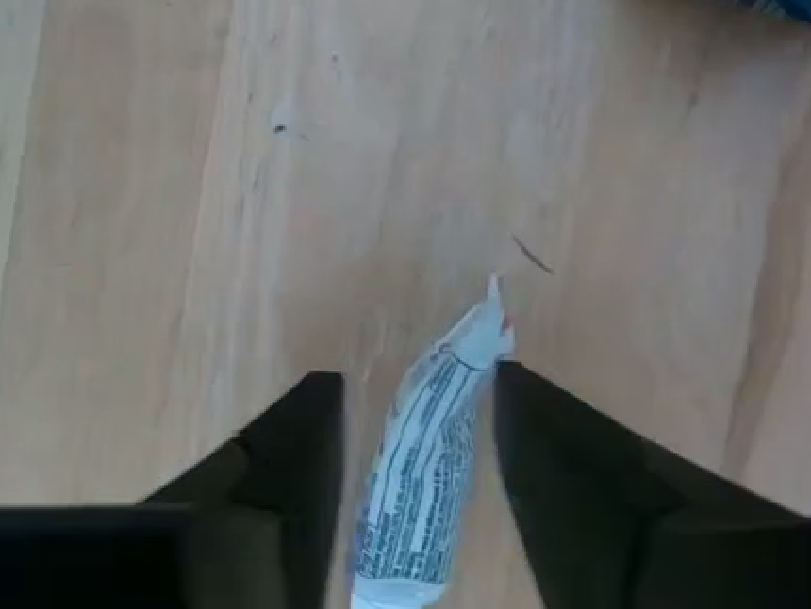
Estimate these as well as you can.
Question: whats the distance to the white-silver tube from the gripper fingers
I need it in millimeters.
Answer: 30 millimeters

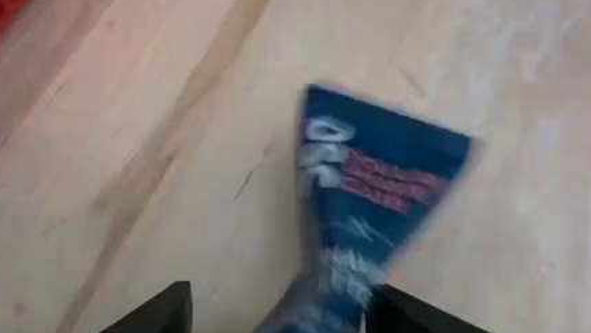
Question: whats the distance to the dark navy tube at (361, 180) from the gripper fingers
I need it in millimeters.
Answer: 35 millimeters

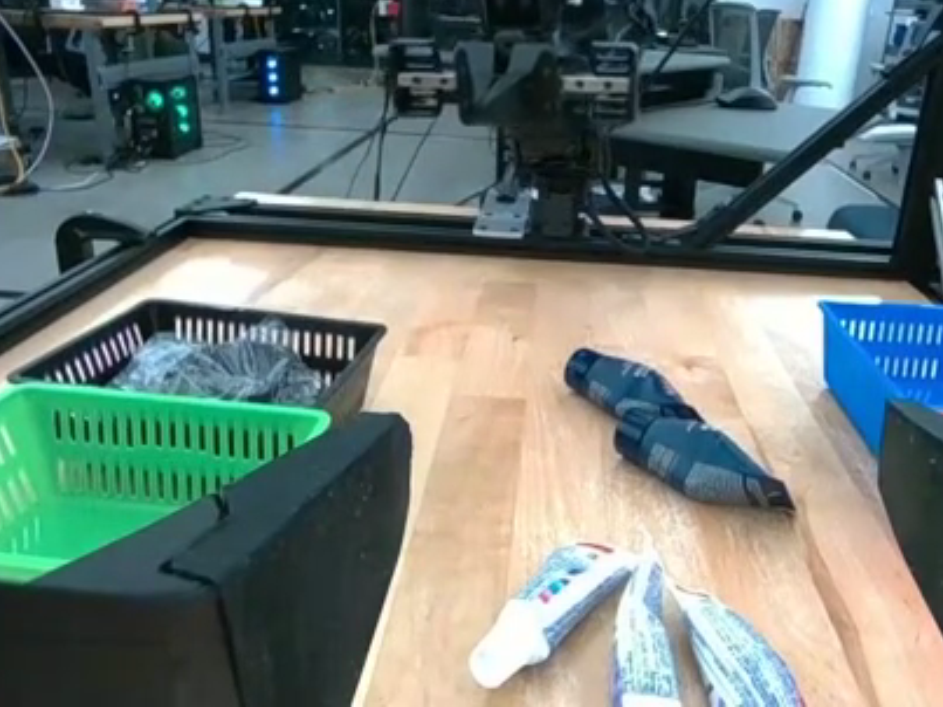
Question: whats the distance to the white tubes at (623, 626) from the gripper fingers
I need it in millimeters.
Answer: 202 millimeters

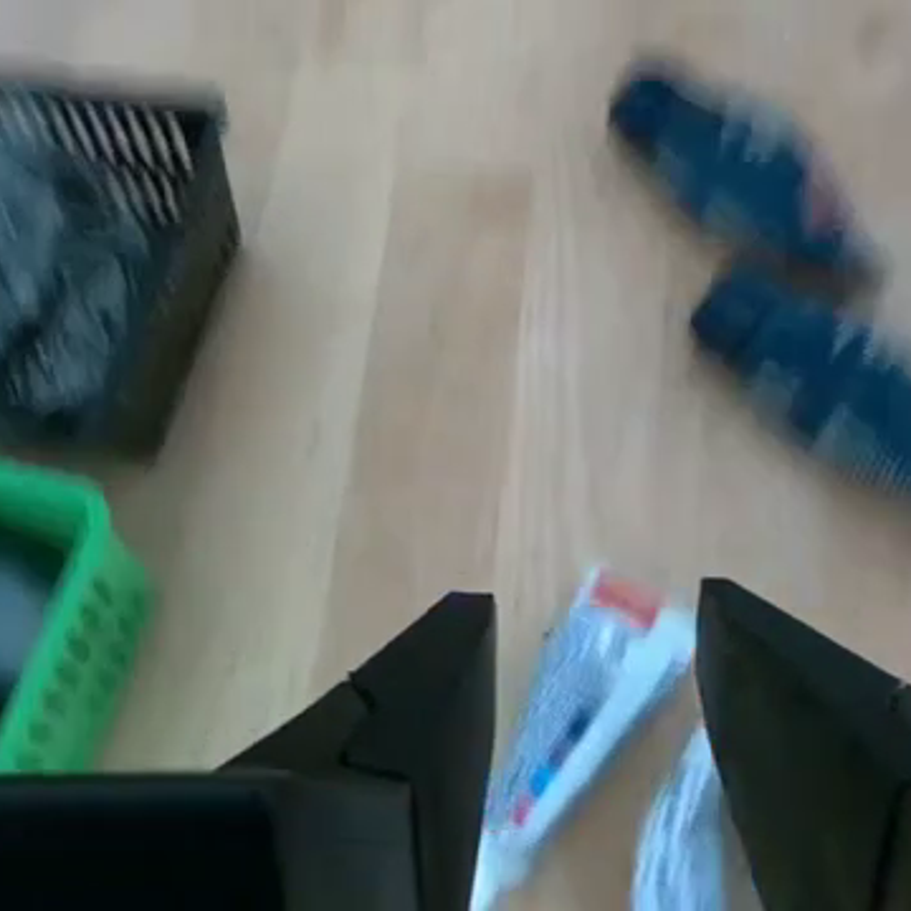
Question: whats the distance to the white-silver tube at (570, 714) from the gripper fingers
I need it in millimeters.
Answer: 102 millimeters

